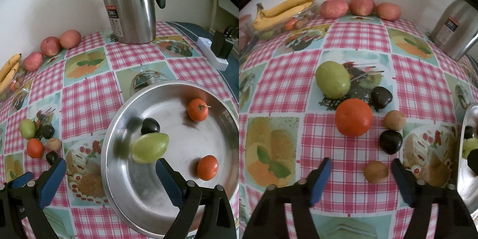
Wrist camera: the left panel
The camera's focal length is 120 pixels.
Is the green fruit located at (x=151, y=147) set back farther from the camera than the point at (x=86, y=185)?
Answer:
No.
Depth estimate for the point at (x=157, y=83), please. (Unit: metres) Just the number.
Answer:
0.165
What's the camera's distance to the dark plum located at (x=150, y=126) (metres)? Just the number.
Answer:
0.155
